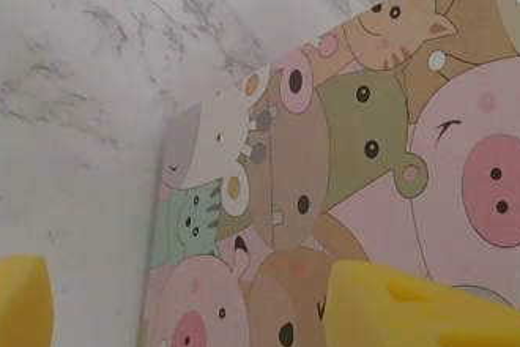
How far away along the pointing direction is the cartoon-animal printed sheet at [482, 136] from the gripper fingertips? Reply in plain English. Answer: Along where the gripper points, the separation between its tips and the cartoon-animal printed sheet at [482, 136] is 2.2 in.
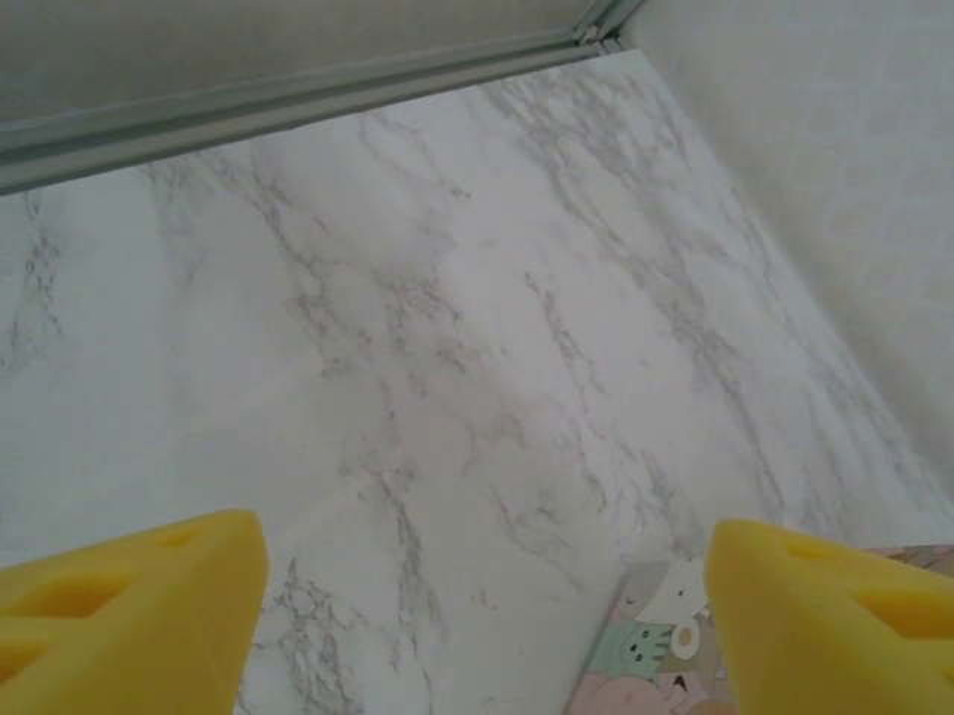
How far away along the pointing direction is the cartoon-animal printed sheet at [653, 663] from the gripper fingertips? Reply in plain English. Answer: Along where the gripper points, the separation between its tips and the cartoon-animal printed sheet at [653, 663] is 4.0 in.
